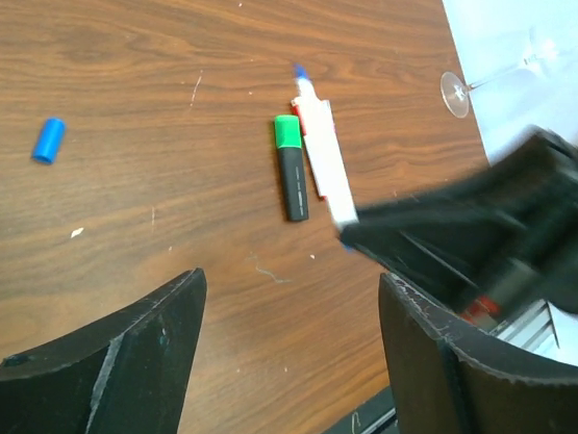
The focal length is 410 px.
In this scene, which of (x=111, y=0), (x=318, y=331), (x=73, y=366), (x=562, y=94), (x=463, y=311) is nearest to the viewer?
(x=73, y=366)

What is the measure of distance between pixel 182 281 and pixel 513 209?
15.5 cm

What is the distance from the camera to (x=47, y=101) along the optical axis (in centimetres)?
29.8

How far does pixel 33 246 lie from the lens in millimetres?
276

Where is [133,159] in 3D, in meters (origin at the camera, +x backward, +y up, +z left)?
(-0.326, 0.045, 0.122)

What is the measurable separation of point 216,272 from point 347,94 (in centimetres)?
28.0

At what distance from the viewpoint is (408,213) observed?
21.9 cm

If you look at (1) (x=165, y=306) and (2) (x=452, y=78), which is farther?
(2) (x=452, y=78)

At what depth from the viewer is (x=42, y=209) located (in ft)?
0.928

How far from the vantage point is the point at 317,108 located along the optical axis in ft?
1.479

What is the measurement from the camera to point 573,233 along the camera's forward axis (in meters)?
0.179

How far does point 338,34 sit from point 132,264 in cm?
37.8

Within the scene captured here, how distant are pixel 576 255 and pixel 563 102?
1.936ft

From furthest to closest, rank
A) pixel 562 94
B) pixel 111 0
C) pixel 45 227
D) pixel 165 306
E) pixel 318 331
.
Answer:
pixel 562 94 → pixel 318 331 → pixel 111 0 → pixel 45 227 → pixel 165 306

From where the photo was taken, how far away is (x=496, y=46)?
0.706 meters

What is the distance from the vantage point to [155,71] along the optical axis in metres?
0.351

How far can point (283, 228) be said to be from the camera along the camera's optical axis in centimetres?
39.9

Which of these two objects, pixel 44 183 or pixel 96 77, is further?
pixel 96 77

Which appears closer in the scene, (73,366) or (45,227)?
(73,366)

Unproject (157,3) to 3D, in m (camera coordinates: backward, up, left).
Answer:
(-0.364, 0.190, 0.116)

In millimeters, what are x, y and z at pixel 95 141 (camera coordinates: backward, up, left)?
(-311, 57, 145)

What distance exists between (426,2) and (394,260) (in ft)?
1.992

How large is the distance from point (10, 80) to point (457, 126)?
0.591 metres
